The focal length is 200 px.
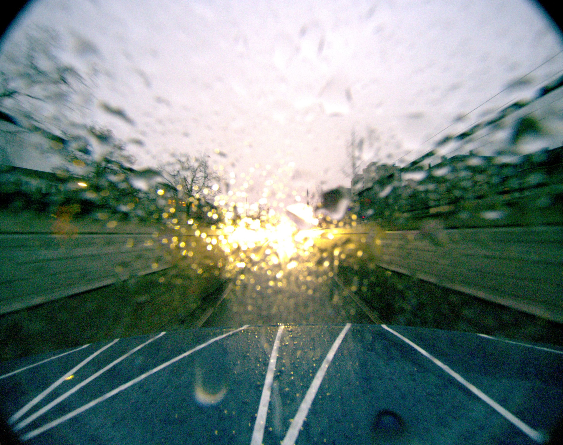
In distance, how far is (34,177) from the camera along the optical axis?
182 ft

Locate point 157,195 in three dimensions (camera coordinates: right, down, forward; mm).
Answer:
(-2920, -685, 4623)

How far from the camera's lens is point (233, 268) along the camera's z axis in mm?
7854

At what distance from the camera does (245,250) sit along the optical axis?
525 inches

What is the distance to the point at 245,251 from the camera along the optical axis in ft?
42.4

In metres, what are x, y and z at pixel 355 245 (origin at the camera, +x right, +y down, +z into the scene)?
(2.19, 0.61, 5.91)

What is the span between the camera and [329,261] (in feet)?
28.8

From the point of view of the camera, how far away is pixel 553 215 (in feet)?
90.1

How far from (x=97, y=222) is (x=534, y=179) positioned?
50724 millimetres

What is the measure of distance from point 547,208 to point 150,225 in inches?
1995

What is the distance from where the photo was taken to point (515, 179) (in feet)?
101

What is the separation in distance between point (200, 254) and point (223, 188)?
35.6 metres

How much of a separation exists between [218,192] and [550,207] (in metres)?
54.3

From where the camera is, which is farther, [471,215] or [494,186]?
[471,215]

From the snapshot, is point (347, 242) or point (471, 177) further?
point (471, 177)

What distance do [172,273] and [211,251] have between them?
101 inches

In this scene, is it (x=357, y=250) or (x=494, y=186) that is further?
(x=494, y=186)

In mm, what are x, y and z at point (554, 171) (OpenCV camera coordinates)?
(37622, -7328, 27383)

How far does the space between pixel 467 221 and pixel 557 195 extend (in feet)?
55.4

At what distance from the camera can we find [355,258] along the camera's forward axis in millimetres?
5991

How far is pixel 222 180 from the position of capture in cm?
3739

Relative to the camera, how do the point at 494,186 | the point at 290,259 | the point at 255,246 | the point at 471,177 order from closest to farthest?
the point at 290,259, the point at 255,246, the point at 494,186, the point at 471,177

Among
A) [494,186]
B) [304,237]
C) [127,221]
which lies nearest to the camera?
[127,221]
